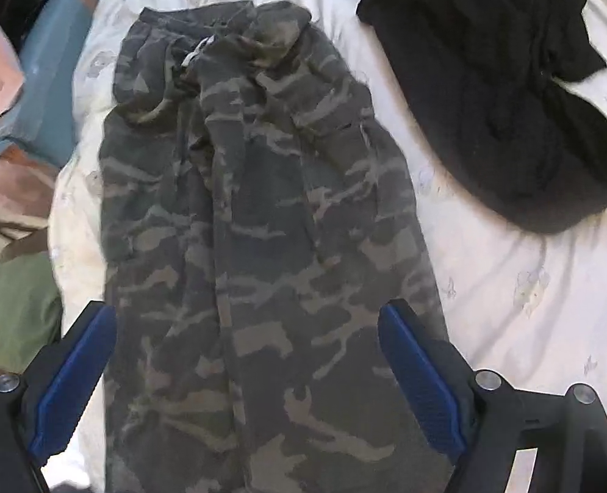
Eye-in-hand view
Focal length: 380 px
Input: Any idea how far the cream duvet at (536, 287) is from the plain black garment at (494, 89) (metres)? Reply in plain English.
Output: I get 0.24 m.
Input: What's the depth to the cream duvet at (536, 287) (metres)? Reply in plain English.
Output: Somewhere near 0.35 m.
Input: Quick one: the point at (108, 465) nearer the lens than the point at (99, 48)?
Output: Yes
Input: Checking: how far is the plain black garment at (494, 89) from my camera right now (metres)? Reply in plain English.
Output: Roughly 0.39 m from the viewpoint.
